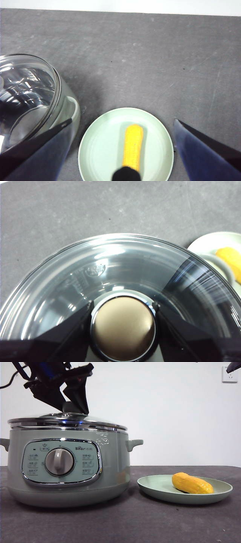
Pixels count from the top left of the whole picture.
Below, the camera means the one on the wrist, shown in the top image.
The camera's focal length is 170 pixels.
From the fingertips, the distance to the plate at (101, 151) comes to 10.9 inches.
